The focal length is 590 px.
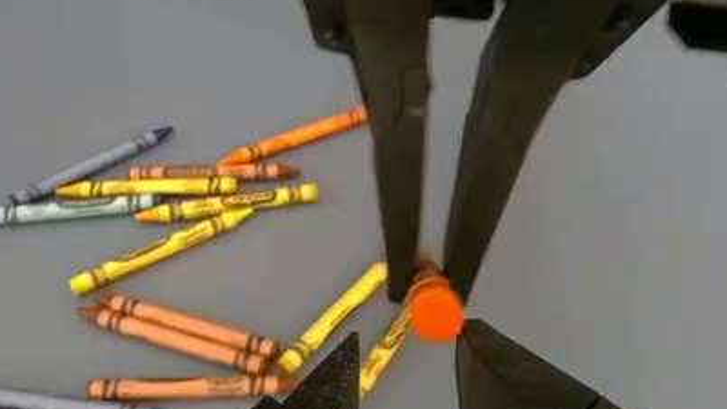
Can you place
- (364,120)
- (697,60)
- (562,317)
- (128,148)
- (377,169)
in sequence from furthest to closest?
(697,60), (364,120), (128,148), (562,317), (377,169)

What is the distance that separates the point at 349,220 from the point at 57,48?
8.94 inches

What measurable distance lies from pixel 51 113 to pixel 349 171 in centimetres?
17.7

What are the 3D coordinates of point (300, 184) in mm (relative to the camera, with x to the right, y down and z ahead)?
(-34, -10, 316)

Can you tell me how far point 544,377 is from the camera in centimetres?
8.0

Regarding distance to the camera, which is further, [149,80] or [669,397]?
[149,80]

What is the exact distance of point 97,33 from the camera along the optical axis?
1.253ft

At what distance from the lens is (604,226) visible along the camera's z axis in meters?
0.311

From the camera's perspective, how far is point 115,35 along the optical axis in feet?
1.253

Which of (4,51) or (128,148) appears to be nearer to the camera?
(128,148)

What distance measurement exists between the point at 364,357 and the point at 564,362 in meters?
0.089

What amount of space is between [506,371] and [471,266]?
0.050m

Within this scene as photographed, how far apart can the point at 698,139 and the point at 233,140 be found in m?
0.272

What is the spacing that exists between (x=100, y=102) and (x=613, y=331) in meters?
0.304

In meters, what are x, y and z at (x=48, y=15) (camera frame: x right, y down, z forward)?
(-0.211, -0.126, 0.391)

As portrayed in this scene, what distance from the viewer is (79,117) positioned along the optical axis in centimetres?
33.6

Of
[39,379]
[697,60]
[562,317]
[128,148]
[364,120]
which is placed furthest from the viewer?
[697,60]

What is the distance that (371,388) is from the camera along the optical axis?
0.247 metres

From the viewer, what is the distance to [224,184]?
0.304 m

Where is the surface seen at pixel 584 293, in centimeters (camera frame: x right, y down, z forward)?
(10.6, 4.3, 28.5)

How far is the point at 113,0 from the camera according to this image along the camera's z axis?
0.403 meters

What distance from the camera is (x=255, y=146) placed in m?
0.321
